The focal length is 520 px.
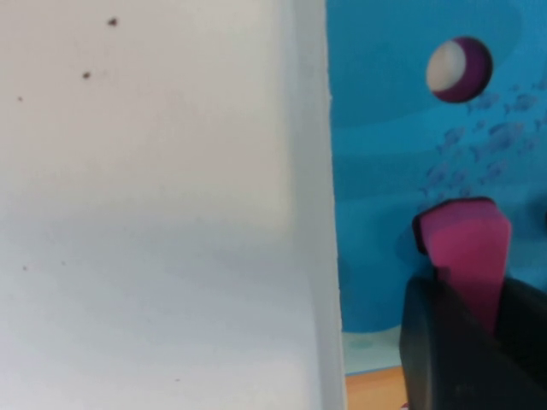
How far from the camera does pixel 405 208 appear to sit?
0.109 meters

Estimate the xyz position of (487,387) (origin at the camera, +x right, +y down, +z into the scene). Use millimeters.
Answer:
(28, 24, 70)

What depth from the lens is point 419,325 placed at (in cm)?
10.4

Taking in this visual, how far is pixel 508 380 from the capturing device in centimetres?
7.3

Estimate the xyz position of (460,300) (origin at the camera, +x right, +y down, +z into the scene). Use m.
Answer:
(0.036, 0.018, 0.102)

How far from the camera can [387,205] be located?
109mm

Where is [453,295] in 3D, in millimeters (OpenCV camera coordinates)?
(35, 17, 104)

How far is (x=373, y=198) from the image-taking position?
10.8 cm

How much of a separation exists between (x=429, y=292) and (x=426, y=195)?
20mm

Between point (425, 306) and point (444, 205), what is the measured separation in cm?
2.2

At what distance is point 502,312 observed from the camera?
0.367ft

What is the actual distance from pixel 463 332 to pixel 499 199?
35 mm

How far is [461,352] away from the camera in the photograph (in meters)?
0.081

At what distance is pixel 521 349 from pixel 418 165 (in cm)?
4.2

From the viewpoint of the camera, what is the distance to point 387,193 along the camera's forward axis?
0.108 m

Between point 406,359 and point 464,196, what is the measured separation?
1.51 inches

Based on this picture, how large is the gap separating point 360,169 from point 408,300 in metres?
0.033

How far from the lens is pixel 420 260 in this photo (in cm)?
11.4
